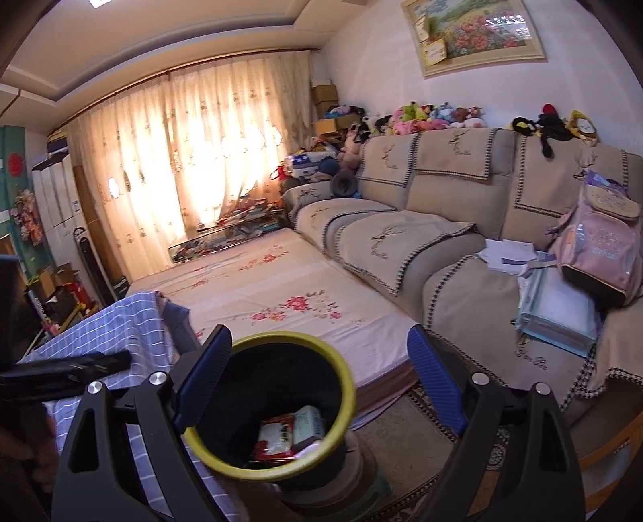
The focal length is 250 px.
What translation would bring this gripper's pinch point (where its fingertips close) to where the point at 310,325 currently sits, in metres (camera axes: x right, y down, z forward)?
(-0.042, 0.246, 0.973)

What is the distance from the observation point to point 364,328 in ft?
3.322

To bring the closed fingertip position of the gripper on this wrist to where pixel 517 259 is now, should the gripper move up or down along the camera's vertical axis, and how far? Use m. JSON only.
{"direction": "up", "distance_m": 0.048}

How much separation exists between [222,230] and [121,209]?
4.186 ft

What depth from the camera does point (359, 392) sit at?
0.765 meters

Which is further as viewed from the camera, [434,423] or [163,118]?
[163,118]

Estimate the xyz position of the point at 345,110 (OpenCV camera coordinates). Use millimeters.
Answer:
(261, -1540, 2145)

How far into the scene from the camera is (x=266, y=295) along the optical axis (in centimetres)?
141.3

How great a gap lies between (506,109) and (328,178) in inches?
63.47

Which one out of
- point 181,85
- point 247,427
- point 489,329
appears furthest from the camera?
point 181,85

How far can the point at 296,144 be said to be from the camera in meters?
2.664

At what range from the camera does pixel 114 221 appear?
2.044 metres

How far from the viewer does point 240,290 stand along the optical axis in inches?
60.33

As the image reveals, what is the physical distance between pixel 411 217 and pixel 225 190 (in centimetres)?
209.1

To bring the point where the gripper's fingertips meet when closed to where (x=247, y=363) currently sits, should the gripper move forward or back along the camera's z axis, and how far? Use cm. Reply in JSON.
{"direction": "forward", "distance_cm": 23.0}

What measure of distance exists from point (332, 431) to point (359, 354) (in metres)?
0.710

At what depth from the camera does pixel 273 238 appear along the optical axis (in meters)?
2.312

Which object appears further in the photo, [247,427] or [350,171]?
[350,171]

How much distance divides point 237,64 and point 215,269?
2.304 meters

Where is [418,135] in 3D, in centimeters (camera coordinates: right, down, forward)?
(68.8, -88.8, 145.5)

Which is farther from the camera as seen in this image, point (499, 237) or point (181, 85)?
point (181, 85)

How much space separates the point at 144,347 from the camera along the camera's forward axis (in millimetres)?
327

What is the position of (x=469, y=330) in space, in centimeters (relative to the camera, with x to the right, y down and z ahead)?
(46.1, 20.7, 63.7)

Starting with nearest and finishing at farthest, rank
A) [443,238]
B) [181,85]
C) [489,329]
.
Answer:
[489,329] → [443,238] → [181,85]

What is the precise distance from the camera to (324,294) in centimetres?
130.7

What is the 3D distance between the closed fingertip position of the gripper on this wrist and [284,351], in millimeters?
262

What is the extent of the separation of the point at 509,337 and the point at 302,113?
9.556ft
